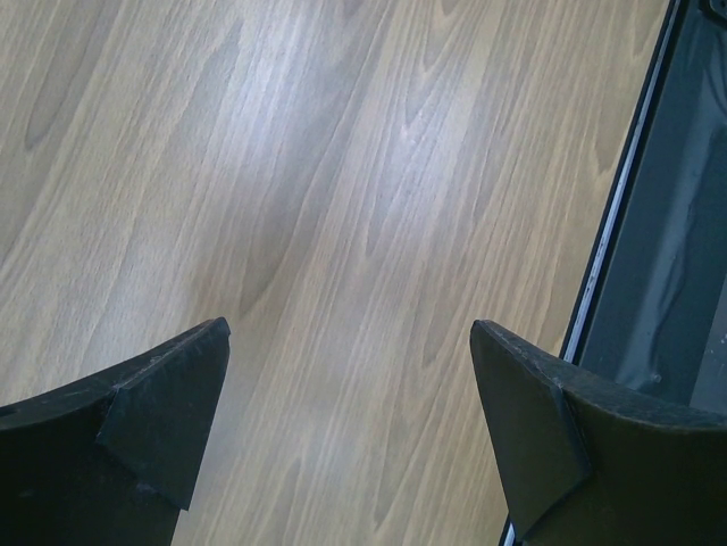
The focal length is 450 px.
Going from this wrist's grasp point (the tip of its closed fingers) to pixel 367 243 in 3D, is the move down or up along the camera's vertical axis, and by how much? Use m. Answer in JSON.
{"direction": "up", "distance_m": 0.041}

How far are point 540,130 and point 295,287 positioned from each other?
0.749 feet

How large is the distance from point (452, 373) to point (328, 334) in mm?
100

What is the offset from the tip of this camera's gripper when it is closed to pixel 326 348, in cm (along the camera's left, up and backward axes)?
(2.2, -3.2, -15.9)

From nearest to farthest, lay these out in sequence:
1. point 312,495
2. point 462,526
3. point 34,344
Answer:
point 34,344 → point 312,495 → point 462,526

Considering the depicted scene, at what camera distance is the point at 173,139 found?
0.915 feet

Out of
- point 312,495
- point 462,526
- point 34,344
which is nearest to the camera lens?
point 34,344

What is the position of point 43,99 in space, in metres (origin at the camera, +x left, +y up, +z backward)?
(0.191, 0.106, -0.260)

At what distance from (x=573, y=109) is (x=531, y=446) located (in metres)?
0.34

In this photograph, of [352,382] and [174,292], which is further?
[352,382]

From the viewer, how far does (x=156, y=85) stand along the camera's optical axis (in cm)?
27.6

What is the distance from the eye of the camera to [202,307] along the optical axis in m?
0.29

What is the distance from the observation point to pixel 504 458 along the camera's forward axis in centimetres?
11.9

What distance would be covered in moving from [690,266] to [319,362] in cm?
33.9

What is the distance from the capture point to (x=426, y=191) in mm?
326

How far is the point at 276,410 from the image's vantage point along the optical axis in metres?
0.30

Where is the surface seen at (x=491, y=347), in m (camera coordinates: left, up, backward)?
(-0.036, -0.020, -0.129)

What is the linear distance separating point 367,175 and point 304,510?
237 millimetres

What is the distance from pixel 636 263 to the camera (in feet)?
1.24

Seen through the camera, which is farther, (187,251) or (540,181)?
(540,181)

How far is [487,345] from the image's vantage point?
0.13 m

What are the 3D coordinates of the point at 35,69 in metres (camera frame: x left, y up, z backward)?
(0.195, 0.123, -0.259)

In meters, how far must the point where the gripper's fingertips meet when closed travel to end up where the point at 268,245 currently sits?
0.16

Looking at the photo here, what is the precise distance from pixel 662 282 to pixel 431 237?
0.728ft

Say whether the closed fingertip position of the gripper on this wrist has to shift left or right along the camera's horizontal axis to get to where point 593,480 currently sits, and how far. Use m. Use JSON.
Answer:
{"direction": "right", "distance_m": 0.043}

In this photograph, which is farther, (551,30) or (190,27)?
(551,30)

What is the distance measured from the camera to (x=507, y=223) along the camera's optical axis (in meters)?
0.34
